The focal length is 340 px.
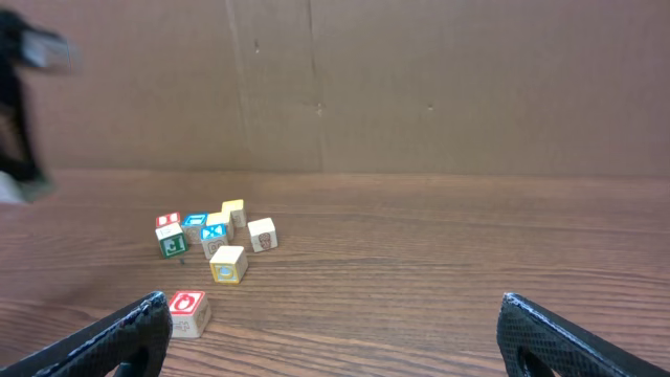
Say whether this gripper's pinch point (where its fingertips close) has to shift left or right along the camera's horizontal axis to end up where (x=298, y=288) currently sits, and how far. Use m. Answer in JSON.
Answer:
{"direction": "left", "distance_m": 0.036}

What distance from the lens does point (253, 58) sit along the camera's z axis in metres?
0.597

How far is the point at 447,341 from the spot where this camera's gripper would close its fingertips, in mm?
248

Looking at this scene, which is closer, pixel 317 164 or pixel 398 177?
pixel 398 177

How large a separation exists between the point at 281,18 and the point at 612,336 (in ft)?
1.929

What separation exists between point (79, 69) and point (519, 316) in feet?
2.853

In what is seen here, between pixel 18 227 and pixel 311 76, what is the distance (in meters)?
0.538

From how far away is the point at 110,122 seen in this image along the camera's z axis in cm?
72.7

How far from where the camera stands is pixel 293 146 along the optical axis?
653mm

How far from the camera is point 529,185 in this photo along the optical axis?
0.547 m

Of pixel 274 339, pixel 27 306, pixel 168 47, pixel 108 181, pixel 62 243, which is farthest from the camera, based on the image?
pixel 108 181

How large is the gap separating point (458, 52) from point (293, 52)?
0.268 meters

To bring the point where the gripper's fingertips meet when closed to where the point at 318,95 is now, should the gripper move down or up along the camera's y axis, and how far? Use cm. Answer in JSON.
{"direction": "up", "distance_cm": 19.6}

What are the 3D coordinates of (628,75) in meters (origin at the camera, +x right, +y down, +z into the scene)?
(0.435, -0.163, 0.493)

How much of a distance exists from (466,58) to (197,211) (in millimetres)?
493

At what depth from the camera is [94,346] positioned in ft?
0.215

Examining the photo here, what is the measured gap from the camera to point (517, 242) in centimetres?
41.8

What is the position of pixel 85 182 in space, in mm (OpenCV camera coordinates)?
(-511, -9, 698)

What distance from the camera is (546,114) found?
0.538m

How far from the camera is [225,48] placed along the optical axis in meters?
0.601

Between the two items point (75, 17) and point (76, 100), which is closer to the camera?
point (75, 17)

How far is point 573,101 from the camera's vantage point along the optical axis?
0.522 meters

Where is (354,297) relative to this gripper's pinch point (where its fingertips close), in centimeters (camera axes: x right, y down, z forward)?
(2.4, 8.0, 25.8)

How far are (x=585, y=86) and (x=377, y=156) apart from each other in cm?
33.7

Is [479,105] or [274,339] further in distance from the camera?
[479,105]

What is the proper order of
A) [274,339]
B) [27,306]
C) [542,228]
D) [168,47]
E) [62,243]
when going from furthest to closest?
1. [168,47]
2. [62,243]
3. [542,228]
4. [27,306]
5. [274,339]

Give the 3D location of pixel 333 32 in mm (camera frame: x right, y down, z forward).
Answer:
(3, -251, 553)
